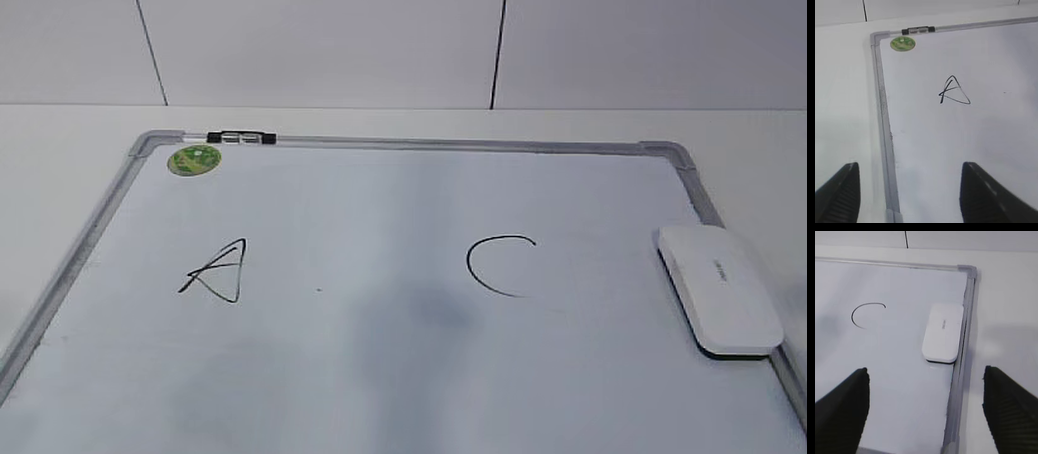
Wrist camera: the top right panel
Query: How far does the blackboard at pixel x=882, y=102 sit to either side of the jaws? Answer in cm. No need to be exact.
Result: Left by 4 centimeters.
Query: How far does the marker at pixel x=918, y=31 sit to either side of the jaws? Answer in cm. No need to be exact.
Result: Right by 2 centimeters.
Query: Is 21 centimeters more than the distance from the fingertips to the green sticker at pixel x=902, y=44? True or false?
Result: False.
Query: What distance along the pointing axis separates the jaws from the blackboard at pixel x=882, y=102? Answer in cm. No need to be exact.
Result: 25 centimeters.
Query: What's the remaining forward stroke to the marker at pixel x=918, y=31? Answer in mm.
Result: 382 millimeters.
